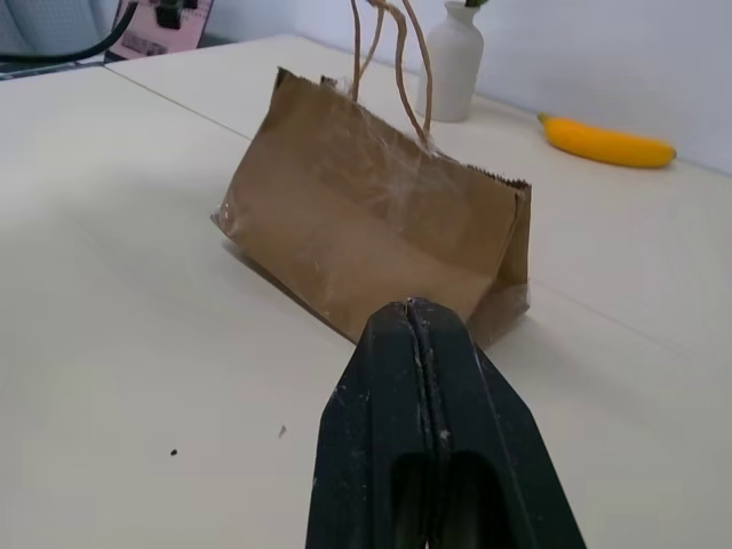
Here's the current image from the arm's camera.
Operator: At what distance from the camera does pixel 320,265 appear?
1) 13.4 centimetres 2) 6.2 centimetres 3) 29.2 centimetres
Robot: 3)
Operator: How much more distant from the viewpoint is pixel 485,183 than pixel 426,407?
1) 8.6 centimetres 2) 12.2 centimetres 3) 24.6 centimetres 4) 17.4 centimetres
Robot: 4)
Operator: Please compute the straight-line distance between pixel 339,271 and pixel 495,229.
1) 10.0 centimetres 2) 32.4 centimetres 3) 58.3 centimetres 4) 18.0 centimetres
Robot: 1)
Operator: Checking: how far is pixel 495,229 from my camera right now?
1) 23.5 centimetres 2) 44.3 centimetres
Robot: 1)
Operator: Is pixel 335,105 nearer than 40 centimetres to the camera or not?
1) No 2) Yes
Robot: 2)
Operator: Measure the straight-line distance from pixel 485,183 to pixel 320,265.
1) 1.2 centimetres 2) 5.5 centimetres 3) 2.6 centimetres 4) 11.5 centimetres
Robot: 4)
